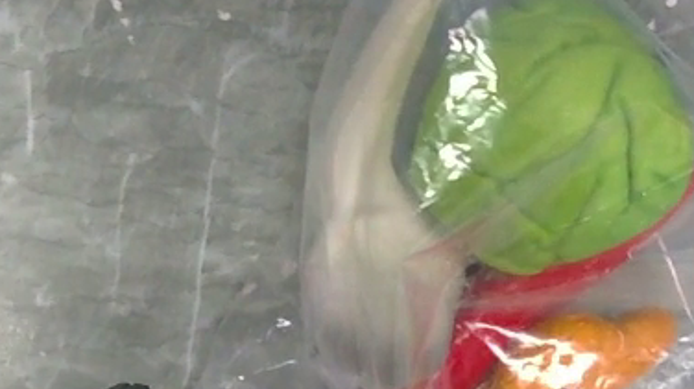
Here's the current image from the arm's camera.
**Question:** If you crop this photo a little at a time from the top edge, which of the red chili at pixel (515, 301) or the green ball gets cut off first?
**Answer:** the green ball

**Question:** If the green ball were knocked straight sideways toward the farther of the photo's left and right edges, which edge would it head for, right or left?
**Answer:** left

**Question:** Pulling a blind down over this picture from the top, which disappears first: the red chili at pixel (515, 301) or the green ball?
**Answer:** the green ball

